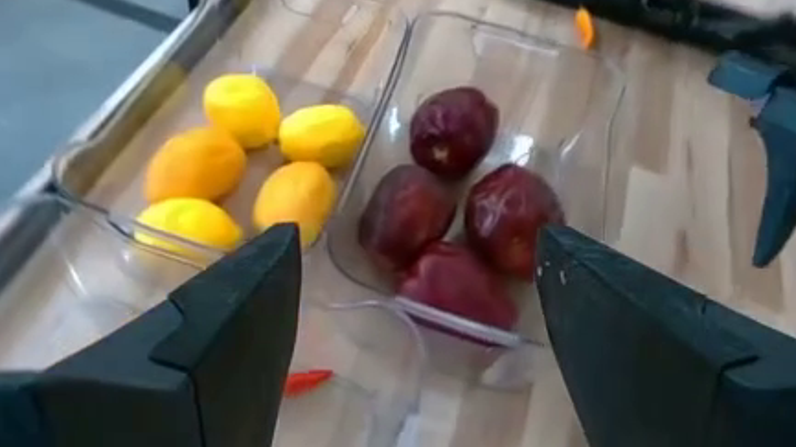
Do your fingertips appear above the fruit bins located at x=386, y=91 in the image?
No.

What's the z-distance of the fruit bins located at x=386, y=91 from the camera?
~20 inches.

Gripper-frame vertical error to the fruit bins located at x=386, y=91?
Down 3 inches.

